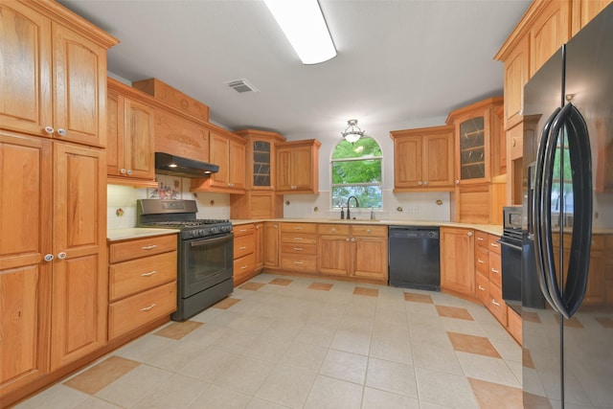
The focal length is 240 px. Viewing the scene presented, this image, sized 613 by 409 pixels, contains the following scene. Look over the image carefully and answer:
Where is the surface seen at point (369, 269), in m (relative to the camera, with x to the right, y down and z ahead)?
(0.88, 0.91, 3.33)

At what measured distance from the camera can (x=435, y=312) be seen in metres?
2.44

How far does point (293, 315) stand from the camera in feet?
7.81

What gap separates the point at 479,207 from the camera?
304 cm

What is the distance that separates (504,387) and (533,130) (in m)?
1.48

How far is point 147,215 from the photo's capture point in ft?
8.68

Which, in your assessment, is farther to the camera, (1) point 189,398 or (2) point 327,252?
(2) point 327,252

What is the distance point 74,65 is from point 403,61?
8.41ft

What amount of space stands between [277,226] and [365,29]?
277 centimetres

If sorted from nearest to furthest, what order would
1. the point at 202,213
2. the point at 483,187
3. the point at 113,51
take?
the point at 113,51, the point at 483,187, the point at 202,213

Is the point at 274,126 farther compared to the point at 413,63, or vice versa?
the point at 274,126

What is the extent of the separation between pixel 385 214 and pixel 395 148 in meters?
1.06

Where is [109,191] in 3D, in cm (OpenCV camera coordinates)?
(-196, -13, 236)

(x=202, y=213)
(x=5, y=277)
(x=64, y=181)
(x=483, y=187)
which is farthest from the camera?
(x=202, y=213)

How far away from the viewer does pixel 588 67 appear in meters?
0.73

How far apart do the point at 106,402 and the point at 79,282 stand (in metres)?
0.74

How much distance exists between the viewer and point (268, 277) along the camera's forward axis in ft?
12.2

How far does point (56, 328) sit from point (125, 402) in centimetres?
63

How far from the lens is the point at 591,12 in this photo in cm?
119

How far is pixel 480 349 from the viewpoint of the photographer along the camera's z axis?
1.80 metres

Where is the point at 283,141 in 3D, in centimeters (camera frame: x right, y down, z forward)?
(-41, -116, 434)

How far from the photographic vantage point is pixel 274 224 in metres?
3.83

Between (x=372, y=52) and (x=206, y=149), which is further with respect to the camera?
(x=206, y=149)
